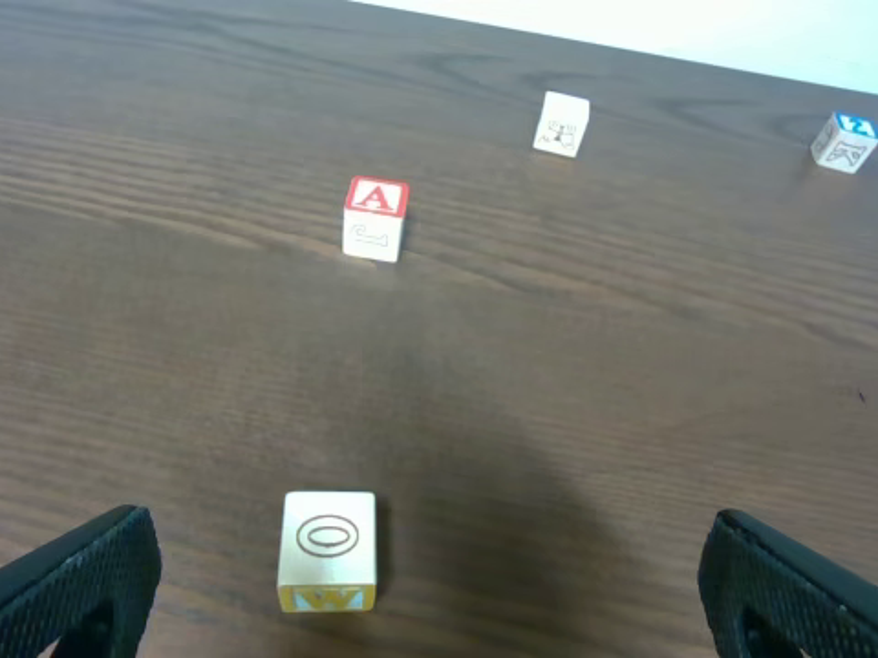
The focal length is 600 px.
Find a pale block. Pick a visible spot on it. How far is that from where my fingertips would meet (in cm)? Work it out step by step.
Where the fingertips would meet: pixel (419, 540), depth ≈ 9.5 cm
Pale block: pixel (564, 117), depth ≈ 39.1 cm
Forward = object depth − fingertip depth = 39.1 − 9.5 = 29.6 cm
Right of the fingertips ≈ 9.3 cm
Down from the fingertips ≈ -17.4 cm
Total distance = √(forward² + right² + down²) = √(29.6² + 9.3² + (-17.4)²) = 35.6 cm
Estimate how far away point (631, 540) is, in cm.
23.2
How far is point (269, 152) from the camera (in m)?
0.37
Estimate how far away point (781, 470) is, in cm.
26.2
